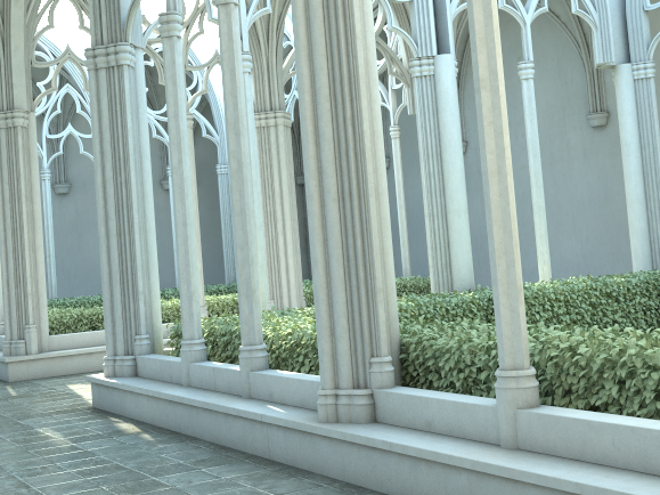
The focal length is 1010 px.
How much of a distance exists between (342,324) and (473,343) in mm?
937

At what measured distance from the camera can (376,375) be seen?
7157mm

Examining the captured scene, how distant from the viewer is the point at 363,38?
23.9 ft

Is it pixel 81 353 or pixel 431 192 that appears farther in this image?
pixel 81 353

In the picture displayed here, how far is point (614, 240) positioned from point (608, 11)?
24.9ft

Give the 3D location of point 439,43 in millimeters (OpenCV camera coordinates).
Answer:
(1498, -2795, 13893)

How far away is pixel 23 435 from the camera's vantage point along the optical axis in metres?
9.82

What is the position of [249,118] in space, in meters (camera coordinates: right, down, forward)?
(-0.98, -1.57, 12.19)

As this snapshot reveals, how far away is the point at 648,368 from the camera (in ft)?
19.0

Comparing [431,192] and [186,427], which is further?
[431,192]

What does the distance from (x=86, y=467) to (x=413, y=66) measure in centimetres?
763

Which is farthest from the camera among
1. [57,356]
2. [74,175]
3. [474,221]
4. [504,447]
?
[74,175]

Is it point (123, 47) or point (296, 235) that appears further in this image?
point (296, 235)

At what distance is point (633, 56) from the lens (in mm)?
15655

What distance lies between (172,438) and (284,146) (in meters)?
9.10

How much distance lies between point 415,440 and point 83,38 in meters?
22.4

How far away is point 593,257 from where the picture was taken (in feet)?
73.6

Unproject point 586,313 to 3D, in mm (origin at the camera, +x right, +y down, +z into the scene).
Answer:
(3335, 845, 13554)

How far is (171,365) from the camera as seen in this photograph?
33.6ft

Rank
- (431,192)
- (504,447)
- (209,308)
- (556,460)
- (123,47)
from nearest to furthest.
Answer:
1. (556,460)
2. (504,447)
3. (123,47)
4. (431,192)
5. (209,308)

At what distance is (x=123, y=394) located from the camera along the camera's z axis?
10.6 metres

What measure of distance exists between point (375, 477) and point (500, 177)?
2135 mm

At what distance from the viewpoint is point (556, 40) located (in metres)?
22.8
